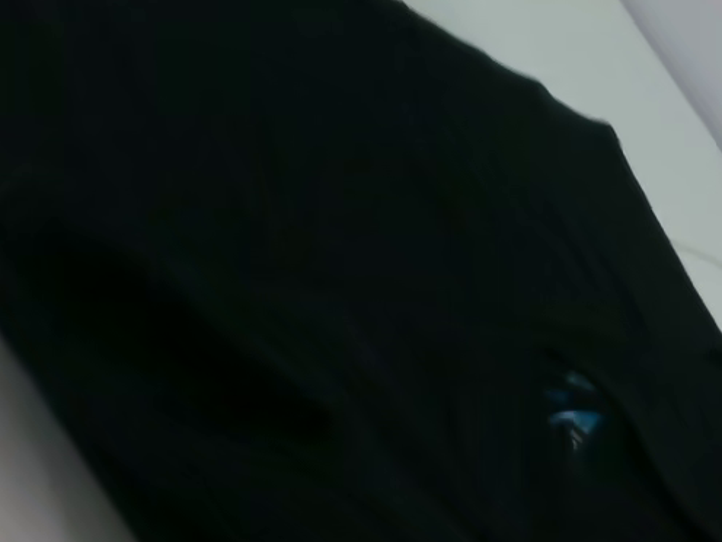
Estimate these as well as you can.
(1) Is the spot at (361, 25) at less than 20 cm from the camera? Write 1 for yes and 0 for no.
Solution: 0
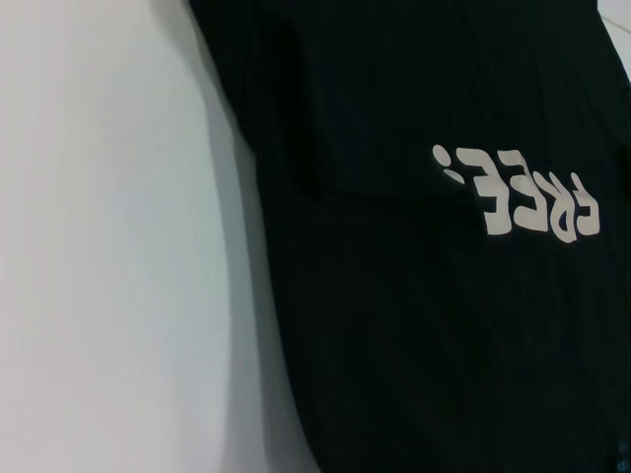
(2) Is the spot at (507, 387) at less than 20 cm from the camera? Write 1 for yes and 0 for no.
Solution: 0
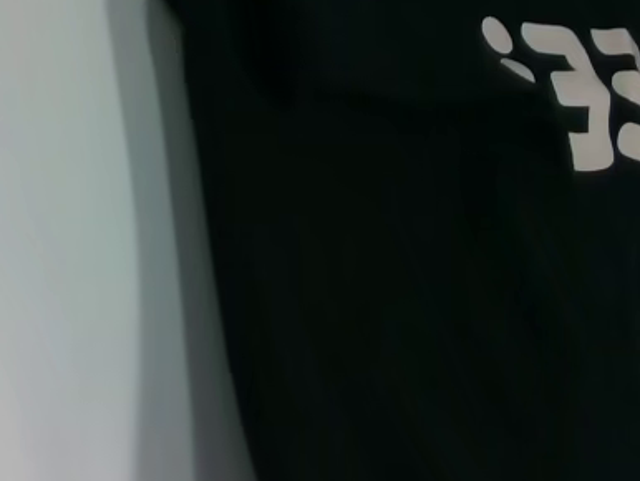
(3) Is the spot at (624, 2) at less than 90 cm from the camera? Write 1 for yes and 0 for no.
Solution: 1
